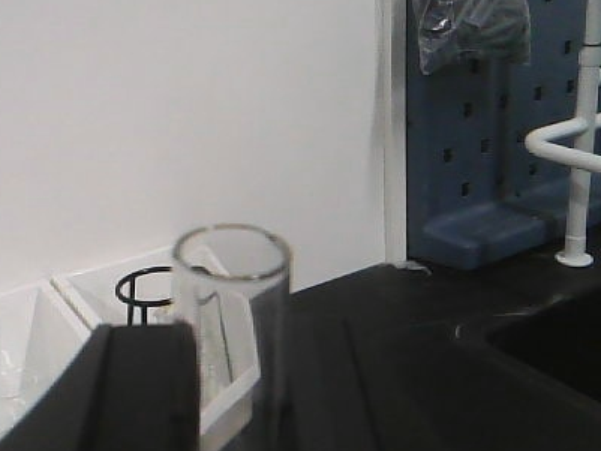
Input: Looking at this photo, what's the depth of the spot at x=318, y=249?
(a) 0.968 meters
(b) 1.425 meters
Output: (a) 0.968 meters
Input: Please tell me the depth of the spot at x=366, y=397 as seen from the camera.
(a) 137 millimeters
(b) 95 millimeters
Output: (b) 95 millimeters
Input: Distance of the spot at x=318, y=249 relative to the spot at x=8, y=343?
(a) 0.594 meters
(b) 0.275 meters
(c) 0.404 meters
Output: (c) 0.404 meters
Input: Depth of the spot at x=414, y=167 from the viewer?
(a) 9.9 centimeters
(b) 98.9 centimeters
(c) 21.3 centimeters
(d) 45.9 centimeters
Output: (b) 98.9 centimeters
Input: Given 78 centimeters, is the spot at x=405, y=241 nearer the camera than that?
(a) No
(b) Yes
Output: (a) No
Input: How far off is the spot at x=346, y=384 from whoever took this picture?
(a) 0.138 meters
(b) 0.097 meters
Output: (b) 0.097 meters
